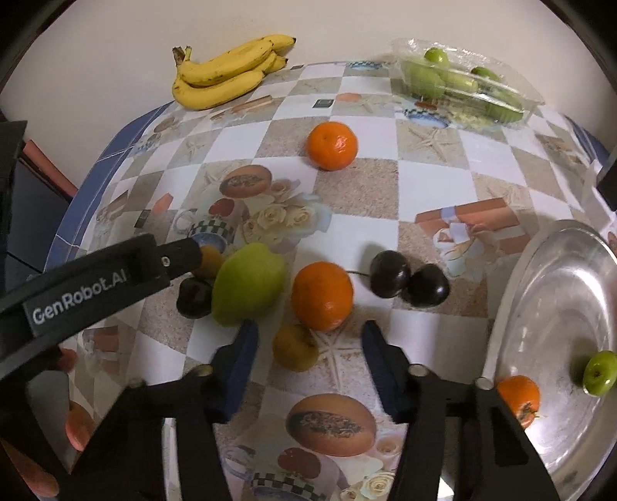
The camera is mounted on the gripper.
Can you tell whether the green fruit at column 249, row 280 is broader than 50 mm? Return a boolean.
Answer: false
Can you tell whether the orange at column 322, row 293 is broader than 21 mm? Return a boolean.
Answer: true
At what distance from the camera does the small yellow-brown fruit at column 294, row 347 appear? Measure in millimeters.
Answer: 118 mm
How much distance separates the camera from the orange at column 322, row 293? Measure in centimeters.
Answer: 11.6 cm
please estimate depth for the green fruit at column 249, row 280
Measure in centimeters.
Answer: 12.5 cm
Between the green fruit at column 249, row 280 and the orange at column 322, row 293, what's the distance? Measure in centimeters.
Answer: 4.0 cm
